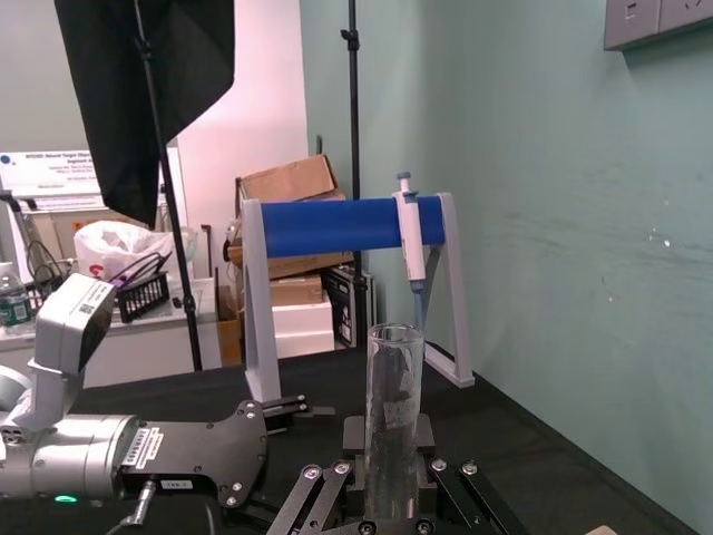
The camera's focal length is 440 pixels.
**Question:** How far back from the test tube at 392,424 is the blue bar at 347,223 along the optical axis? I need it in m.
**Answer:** 0.44

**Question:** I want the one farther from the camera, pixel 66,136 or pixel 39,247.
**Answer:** pixel 66,136

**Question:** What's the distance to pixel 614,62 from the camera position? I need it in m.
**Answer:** 0.70

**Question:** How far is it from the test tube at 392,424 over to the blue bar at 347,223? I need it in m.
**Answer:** 0.45

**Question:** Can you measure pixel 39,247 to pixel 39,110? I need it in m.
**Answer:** 1.30

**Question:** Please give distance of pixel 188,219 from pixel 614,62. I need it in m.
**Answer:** 2.30

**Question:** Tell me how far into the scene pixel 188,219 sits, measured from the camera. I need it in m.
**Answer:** 2.52

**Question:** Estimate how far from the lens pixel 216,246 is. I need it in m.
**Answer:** 2.59

